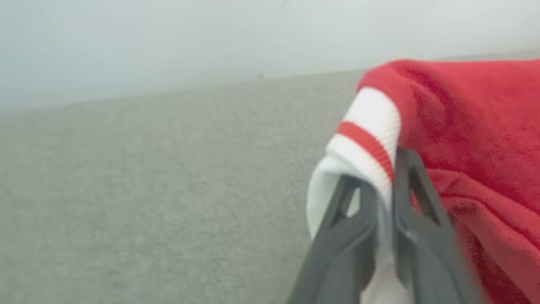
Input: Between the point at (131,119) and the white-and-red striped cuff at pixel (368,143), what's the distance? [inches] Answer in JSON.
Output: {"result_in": 8}
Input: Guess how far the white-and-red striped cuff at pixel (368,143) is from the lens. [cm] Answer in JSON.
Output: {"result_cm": 10}
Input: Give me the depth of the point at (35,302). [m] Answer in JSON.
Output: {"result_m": 0.17}
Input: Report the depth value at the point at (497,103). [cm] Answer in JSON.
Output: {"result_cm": 11}
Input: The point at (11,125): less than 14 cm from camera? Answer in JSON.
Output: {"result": false}
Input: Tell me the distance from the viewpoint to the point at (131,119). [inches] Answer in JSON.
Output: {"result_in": 11}
